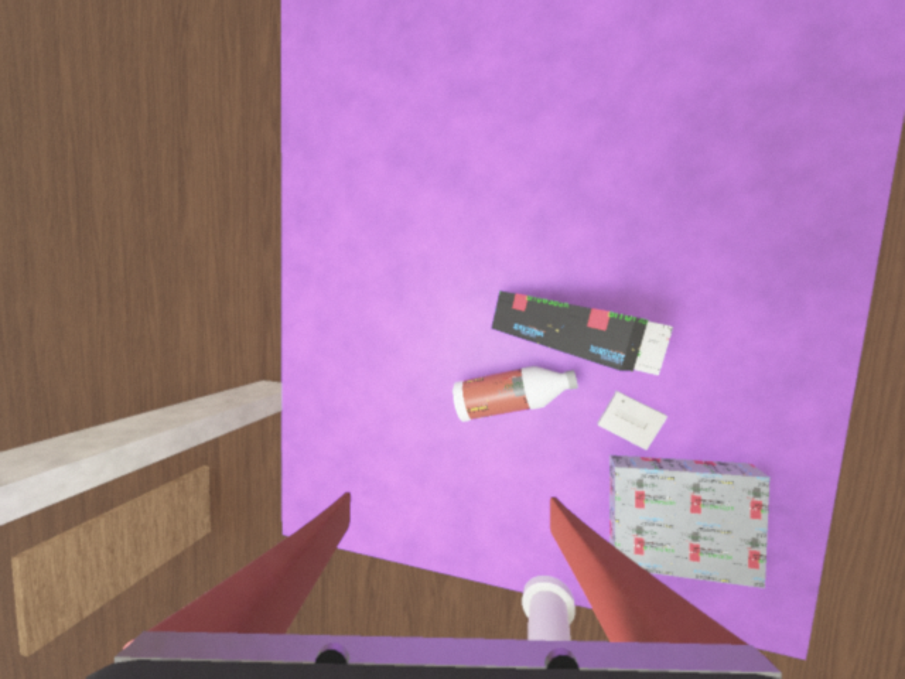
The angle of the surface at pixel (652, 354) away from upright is 90°.
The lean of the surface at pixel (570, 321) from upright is 51°.
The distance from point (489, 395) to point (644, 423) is 25.3 centimeters.
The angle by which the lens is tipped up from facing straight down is 15°.
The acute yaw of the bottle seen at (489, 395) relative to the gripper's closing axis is 16°.
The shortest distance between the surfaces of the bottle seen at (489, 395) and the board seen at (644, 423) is 6.3 centimeters.
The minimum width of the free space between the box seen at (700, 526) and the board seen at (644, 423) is 1.6 centimeters.
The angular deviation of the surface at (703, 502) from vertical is 90°.
